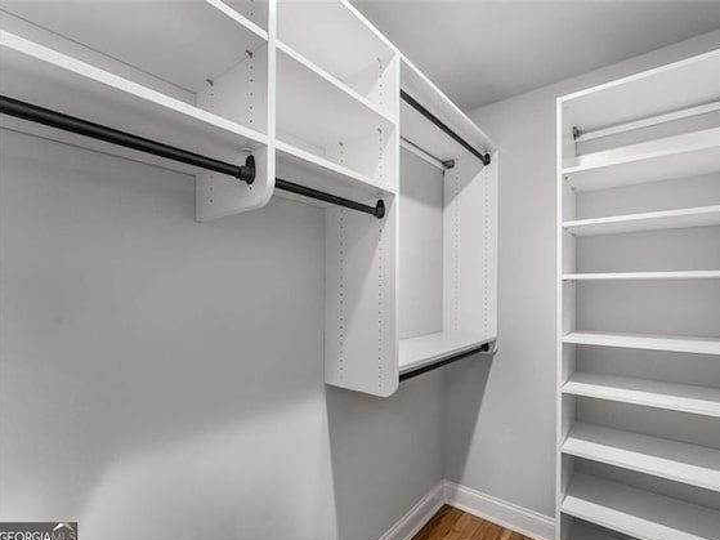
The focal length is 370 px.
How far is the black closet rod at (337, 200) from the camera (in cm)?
121.8
